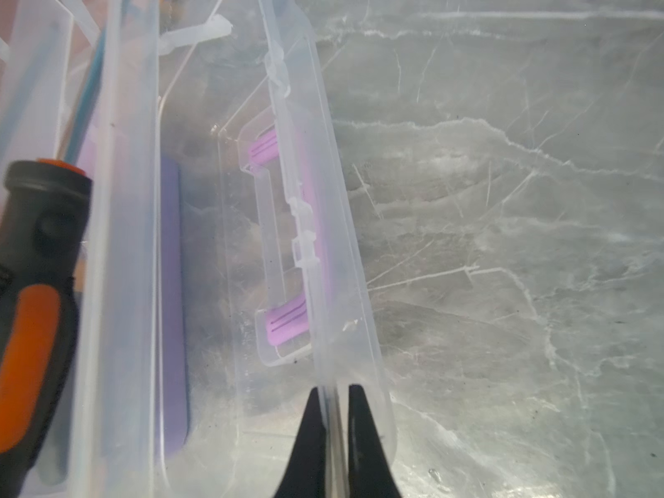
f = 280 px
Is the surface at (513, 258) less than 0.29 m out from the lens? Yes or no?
Yes
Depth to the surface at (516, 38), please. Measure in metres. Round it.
Approximately 0.21 m
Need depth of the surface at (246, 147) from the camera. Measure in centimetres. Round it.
Approximately 27 cm
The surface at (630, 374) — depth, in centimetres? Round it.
Approximately 15 cm
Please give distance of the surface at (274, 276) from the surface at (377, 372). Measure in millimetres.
Approximately 105 mm
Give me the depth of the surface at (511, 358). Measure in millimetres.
Approximately 172 mm
